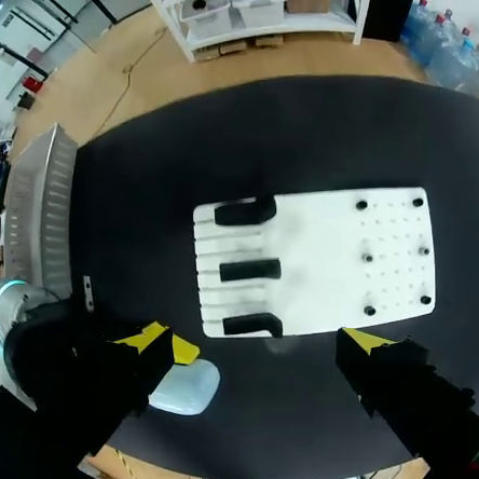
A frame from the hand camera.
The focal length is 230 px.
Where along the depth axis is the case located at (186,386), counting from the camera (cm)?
Looks like 11 centimetres.
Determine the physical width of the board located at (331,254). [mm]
About 161 millimetres, judging by the image.
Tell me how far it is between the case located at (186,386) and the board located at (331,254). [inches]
Around 8 inches, point to point.
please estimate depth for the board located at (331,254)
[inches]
It's 10 inches away.
